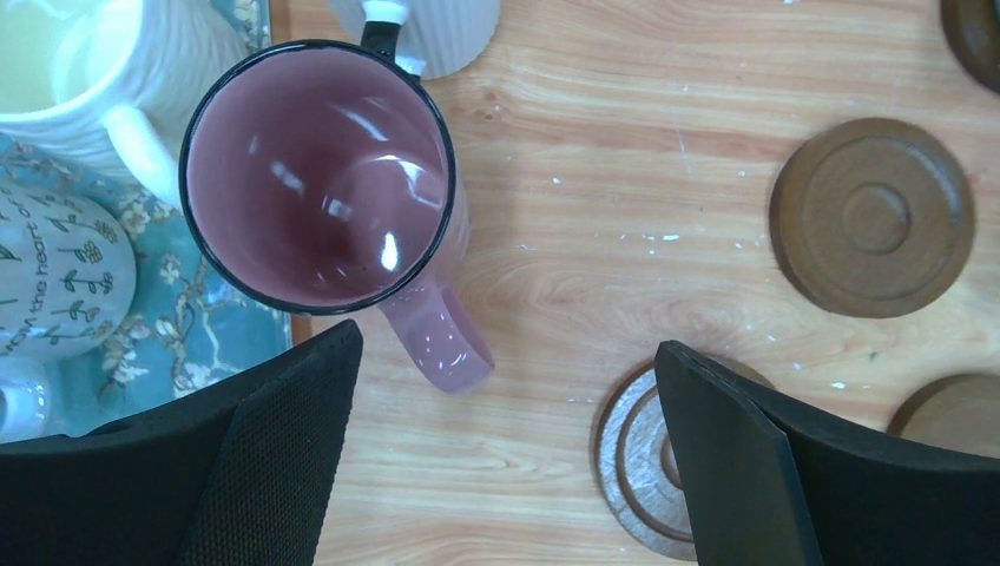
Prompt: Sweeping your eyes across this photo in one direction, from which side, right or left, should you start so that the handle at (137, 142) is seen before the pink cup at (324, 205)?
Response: left

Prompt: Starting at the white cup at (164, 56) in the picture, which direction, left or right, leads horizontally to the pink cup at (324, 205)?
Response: right

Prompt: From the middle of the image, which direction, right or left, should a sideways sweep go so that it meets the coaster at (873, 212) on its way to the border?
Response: right

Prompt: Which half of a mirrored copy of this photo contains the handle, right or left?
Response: right

